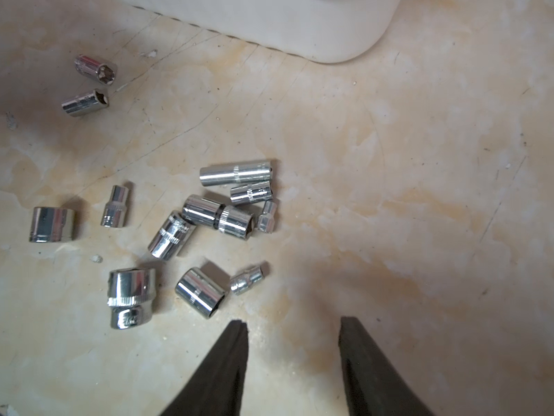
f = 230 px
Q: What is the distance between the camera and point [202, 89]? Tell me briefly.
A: I'd say 17.2 cm.
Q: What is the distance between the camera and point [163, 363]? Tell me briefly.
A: I'd say 15.3 cm.
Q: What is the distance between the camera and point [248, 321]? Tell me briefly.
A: I'd say 14.9 cm.
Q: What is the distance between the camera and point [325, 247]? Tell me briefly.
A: I'd say 14.7 cm.
